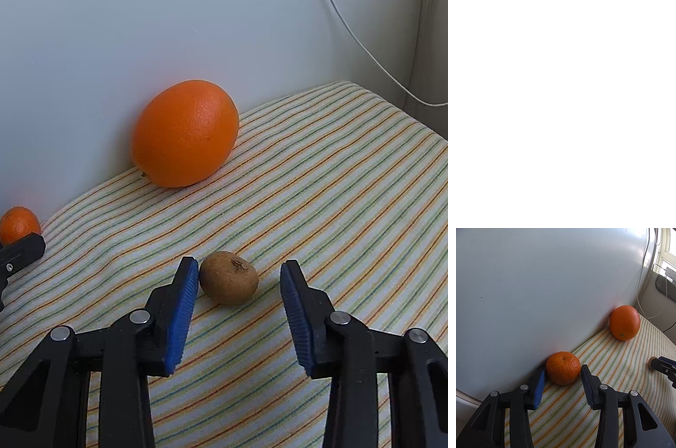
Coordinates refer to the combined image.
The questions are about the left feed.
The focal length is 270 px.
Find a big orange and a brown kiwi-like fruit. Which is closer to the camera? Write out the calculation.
Big orange: at (186, 133), depth ≈ 14.7 cm
Brown kiwi-like fruit: at (230, 277), depth ≈ 11.4 cm
Depths: 11.4 < 14.7
Closer to the camera: brown kiwi-like fruit
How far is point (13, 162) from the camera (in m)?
0.144
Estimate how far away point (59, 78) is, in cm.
13.1
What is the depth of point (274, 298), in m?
0.122
